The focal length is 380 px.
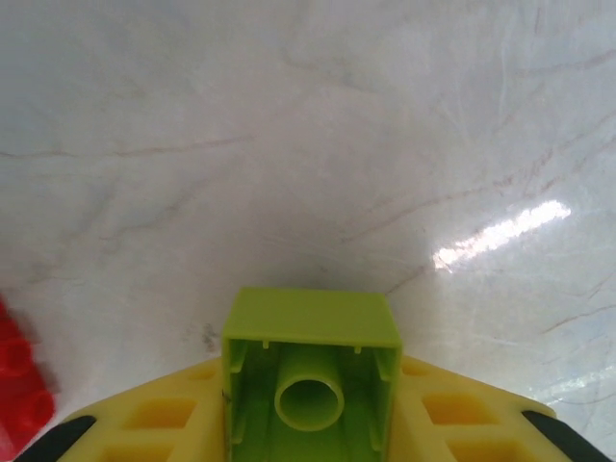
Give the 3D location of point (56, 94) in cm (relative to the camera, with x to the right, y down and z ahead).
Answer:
(-5.4, -3.0, 8.2)

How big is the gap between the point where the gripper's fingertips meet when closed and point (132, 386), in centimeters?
4.9

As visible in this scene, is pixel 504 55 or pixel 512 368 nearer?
pixel 504 55

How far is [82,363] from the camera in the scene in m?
0.101

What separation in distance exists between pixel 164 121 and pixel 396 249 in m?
0.060

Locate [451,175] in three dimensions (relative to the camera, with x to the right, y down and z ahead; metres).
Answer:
(0.033, -0.013, 0.083)

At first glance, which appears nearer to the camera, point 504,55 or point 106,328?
point 504,55

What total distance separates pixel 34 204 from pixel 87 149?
2.0cm

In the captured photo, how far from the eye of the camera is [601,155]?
0.081 m

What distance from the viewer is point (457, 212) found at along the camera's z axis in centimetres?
8.6

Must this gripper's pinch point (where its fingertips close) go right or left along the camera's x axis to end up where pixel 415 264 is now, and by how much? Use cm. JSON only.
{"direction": "right", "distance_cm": 2.6}

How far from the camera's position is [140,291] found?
94 millimetres

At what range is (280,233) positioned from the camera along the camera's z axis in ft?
0.291

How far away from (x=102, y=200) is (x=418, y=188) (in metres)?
0.073

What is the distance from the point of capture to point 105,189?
87 mm

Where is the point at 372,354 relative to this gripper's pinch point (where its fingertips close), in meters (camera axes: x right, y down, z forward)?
(0.014, -0.010, -0.015)

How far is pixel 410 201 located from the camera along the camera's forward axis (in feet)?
0.280

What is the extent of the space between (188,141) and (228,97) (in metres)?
0.013

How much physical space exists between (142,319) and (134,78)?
5.8 centimetres

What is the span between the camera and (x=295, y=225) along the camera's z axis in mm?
88

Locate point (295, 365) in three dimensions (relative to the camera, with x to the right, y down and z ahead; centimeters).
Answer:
(-0.2, 2.7, 7.6)

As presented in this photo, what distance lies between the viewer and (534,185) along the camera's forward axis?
0.083 m
